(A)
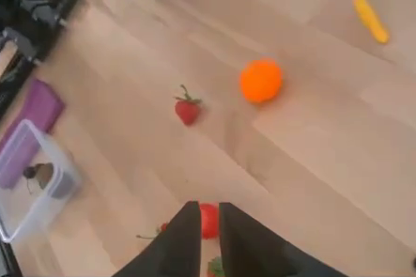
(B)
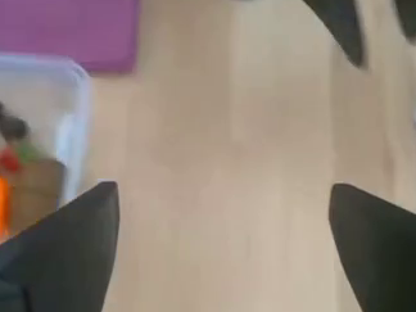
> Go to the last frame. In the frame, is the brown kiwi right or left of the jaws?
Left.
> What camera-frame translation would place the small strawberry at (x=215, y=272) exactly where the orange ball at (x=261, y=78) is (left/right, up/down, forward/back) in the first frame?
5.6 cm right; 23.0 cm up; 0.8 cm forward.
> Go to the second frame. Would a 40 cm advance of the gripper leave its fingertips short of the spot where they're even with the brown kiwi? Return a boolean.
False
